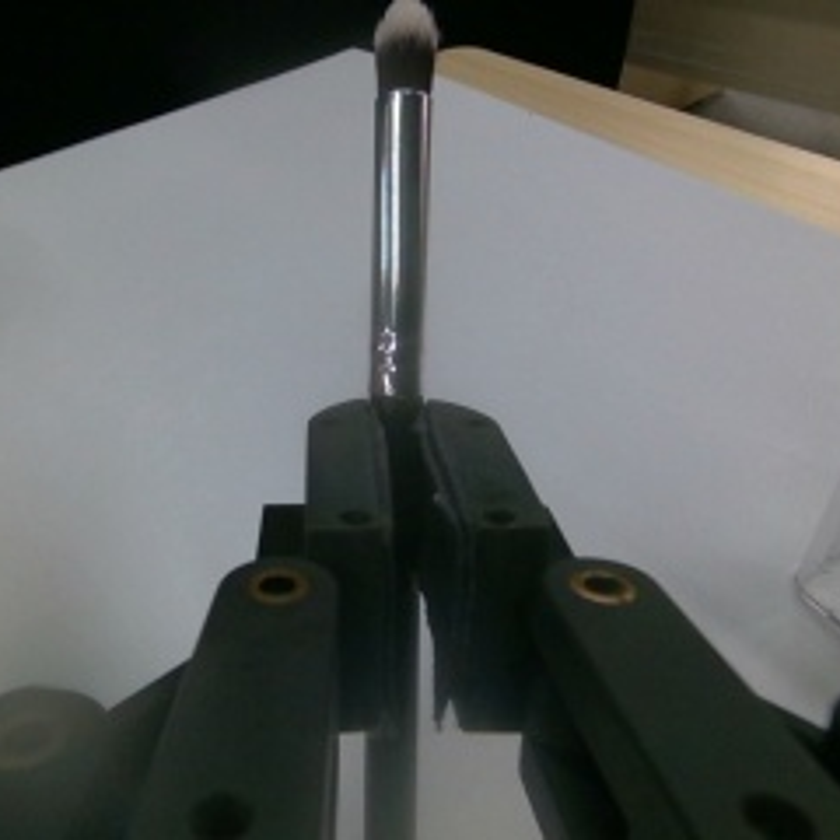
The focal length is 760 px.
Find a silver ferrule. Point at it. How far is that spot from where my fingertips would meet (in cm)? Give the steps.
Where the fingertips would meet: at (391, 462), depth ~ 11.2 cm
Silver ferrule: at (400, 148), depth ~ 8.3 cm
Ahead = object depth - fingertip depth = 8.3 - 11.2 = -2.9 cm
Right of the fingertips ~ -0.1 cm
Down from the fingertips ~ -3.6 cm
Total distance = sqrt(ahead**2 + right**2 + down**2) = sqrt((-2.9)**2 + (-0.1)**2 + (-3.6)**2) = 4.6 cm
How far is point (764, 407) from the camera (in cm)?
24.8
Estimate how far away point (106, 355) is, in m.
0.319
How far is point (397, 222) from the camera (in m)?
0.083
